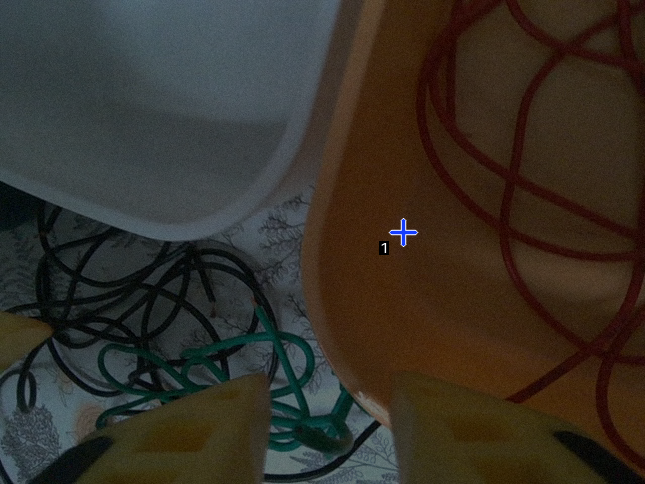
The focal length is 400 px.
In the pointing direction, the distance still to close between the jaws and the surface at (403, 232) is 3 inches.
